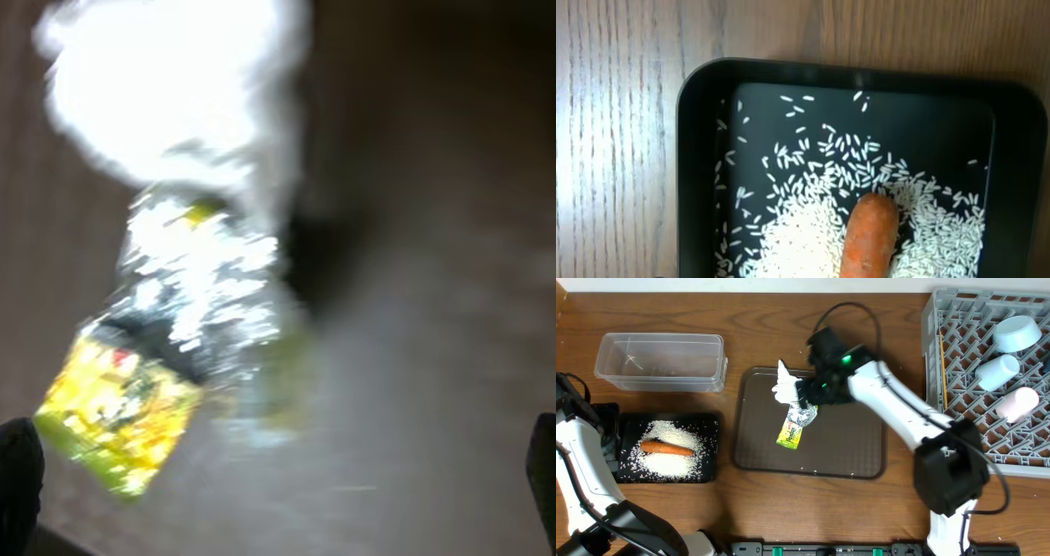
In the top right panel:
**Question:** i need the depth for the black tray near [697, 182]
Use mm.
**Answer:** 214 mm, roughly.

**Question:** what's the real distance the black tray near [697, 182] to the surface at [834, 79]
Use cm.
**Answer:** I get 9.0 cm.

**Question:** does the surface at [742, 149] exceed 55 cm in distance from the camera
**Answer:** no

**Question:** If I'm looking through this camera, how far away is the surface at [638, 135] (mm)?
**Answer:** Roughly 234 mm from the viewpoint.

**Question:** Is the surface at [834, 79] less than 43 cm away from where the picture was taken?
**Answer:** yes

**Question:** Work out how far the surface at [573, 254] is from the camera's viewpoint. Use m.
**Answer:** It's 0.243 m away.

